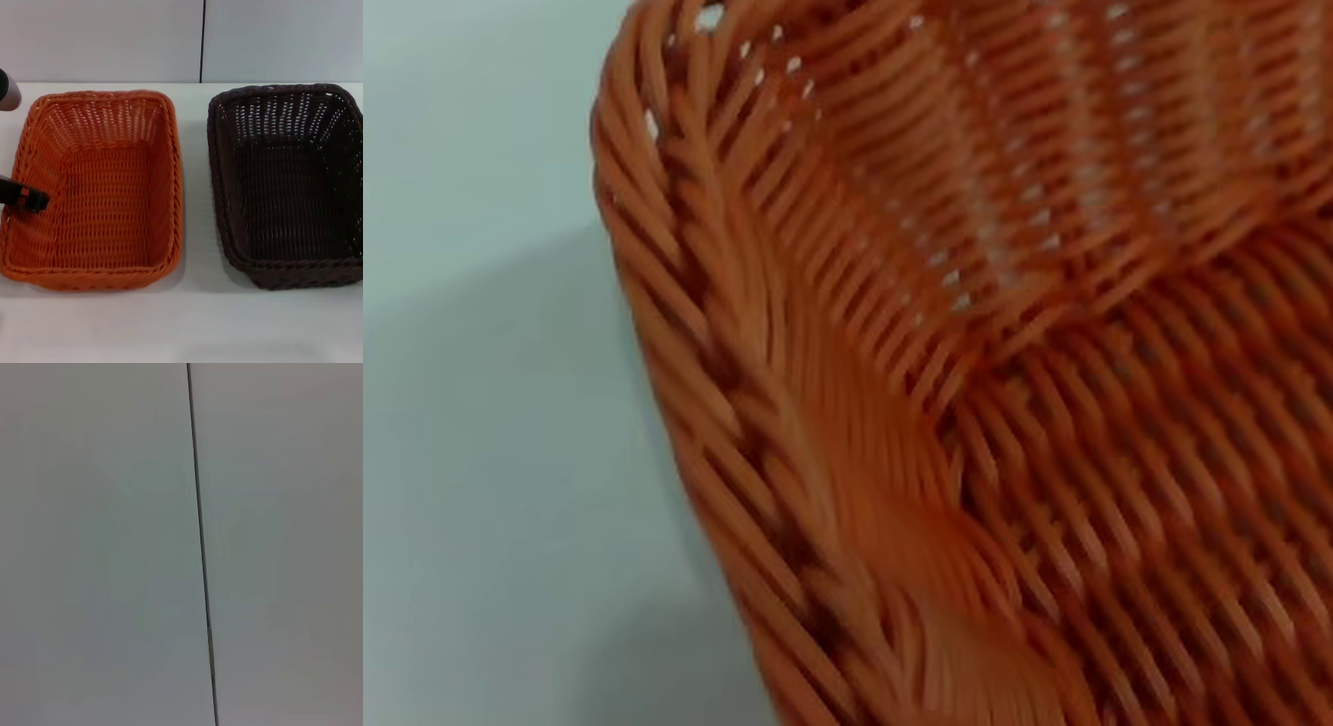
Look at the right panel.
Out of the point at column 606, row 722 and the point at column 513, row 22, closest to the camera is the point at column 606, row 722.
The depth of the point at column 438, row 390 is 36.3 centimeters.
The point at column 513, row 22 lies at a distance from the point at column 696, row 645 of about 16.9 centimeters.
